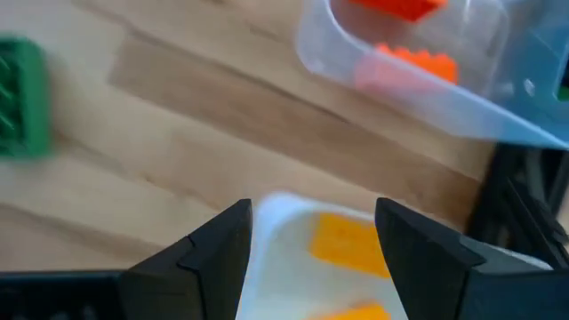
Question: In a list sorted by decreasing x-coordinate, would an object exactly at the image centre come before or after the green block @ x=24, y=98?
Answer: Before

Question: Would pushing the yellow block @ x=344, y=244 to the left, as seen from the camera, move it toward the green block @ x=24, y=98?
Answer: Yes

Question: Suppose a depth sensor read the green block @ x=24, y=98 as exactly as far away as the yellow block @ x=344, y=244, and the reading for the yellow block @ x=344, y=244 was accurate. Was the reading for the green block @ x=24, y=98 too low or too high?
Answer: Too high

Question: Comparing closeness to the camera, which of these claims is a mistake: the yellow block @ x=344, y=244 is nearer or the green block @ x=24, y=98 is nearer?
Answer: The yellow block is nearer

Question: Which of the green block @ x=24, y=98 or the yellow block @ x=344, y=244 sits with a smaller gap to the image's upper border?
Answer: The green block

